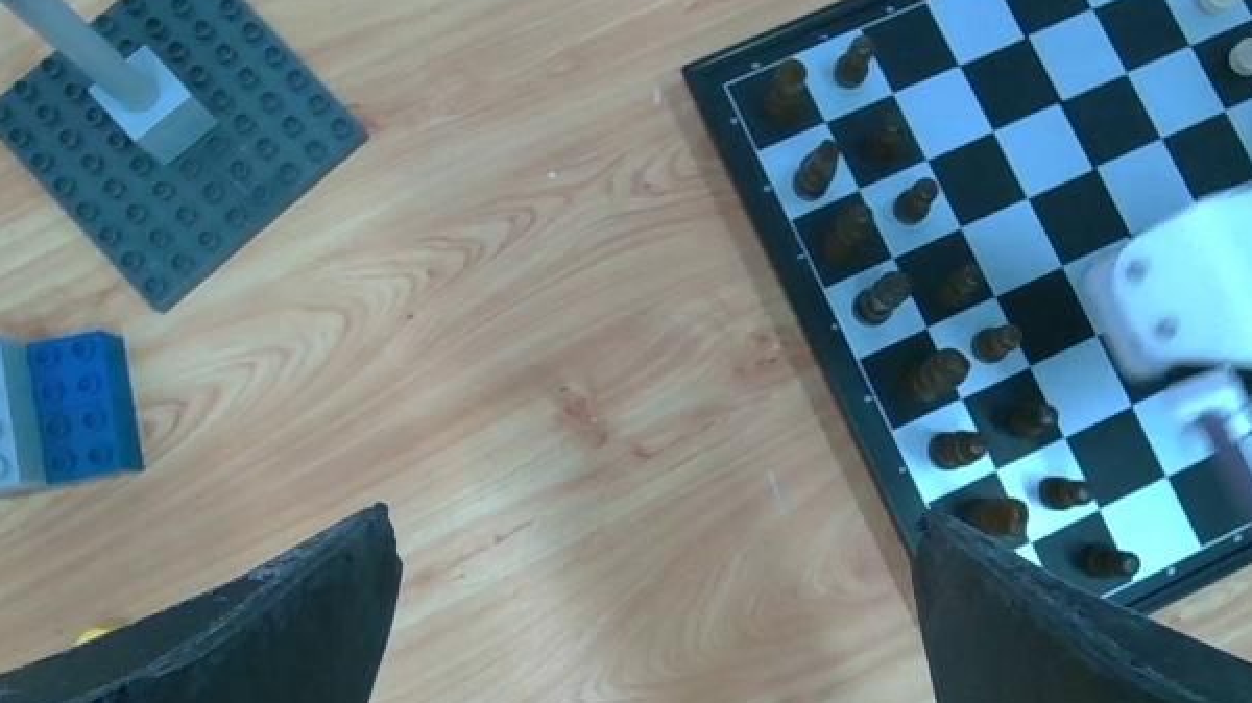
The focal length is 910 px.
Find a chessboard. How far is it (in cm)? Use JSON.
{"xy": [969, 124], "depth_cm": 42.1}
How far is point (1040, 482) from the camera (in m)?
0.40
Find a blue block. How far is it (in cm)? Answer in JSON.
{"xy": [78, 364], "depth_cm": 39.7}
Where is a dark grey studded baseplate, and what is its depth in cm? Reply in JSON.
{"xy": [170, 217], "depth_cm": 41.6}
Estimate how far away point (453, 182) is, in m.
0.43
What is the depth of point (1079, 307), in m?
0.41
